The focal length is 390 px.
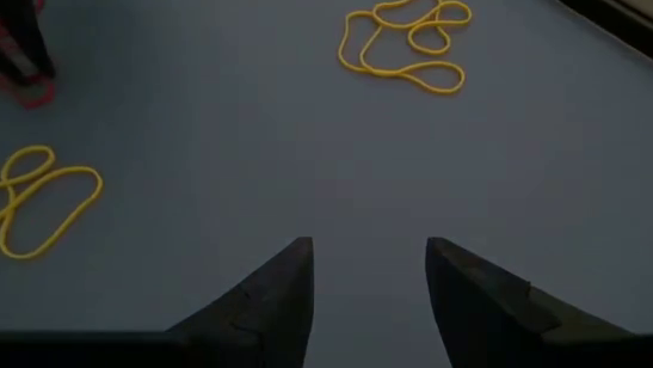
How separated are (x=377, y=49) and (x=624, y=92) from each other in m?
0.195

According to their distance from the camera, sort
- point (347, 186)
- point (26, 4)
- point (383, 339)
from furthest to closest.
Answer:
1. point (26, 4)
2. point (347, 186)
3. point (383, 339)

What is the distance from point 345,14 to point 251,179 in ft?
0.591

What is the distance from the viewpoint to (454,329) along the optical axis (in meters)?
0.088

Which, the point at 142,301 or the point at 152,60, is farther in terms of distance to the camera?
the point at 152,60

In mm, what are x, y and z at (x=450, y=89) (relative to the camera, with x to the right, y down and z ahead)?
(95, -72, 294)

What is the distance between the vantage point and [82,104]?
294mm

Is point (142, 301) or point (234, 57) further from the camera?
point (234, 57)

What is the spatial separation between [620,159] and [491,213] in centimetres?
10.7

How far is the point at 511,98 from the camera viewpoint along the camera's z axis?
29.2cm

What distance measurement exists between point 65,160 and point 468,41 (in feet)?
1.052

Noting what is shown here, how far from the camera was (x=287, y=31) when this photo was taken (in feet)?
1.089

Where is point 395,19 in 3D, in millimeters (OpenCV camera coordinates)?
(61, -143, 338)

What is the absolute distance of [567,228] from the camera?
0.238 meters

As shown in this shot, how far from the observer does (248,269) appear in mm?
229

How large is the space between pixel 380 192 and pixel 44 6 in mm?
345

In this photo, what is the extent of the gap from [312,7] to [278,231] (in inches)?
8.45

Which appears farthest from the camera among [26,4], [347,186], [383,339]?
[26,4]

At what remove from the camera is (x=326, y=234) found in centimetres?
23.9

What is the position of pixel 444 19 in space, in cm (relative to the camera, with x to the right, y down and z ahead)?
(10.4, -14.3, 33.7)

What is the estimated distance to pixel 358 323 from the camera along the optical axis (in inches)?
8.37

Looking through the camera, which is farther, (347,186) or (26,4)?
(26,4)

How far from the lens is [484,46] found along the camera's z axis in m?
0.320
